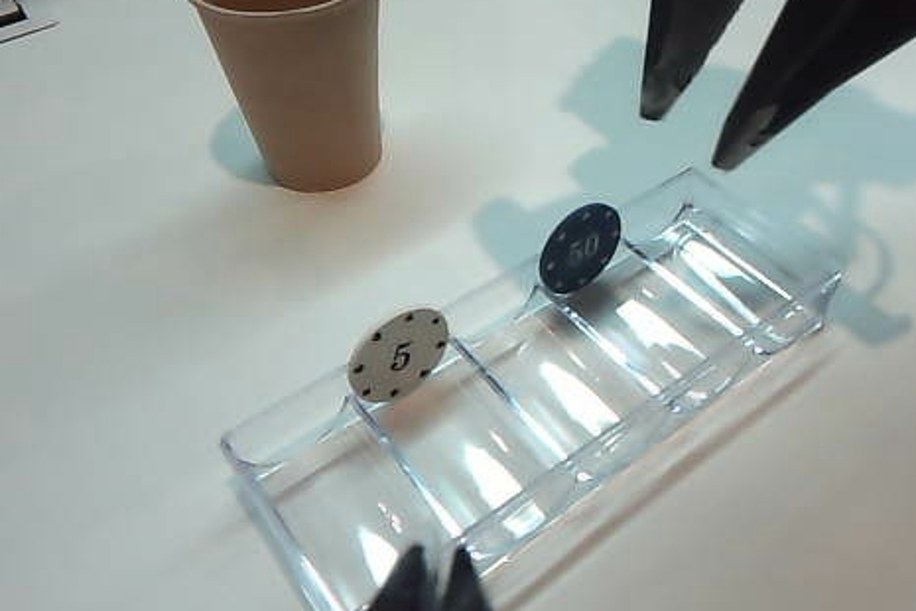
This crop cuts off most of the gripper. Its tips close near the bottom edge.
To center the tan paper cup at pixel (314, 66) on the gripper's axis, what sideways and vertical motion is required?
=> 7.3 centimetres to the left, 3.4 centimetres down
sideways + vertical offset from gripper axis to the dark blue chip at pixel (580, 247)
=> 2.9 centimetres to the right, 8.8 centimetres down
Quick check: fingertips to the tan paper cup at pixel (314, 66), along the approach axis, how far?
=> ~26.5 centimetres
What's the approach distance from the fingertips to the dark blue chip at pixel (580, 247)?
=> ~22.0 centimetres
